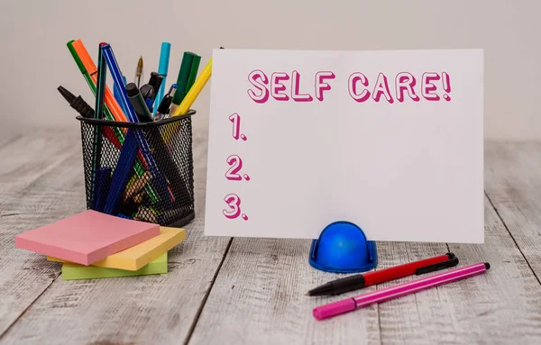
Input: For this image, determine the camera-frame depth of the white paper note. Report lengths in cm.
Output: Roughly 81.8 cm
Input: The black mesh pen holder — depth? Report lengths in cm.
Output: Roughly 87.3 cm
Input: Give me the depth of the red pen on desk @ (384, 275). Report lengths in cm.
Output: Roughly 77.5 cm
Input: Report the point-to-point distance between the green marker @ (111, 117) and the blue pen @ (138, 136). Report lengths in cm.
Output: Roughly 3.9 cm
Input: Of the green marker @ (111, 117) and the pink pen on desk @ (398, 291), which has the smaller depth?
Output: The pink pen on desk
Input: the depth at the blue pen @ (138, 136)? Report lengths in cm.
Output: Roughly 86.0 cm
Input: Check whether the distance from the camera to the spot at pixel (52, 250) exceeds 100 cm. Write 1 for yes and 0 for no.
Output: 0
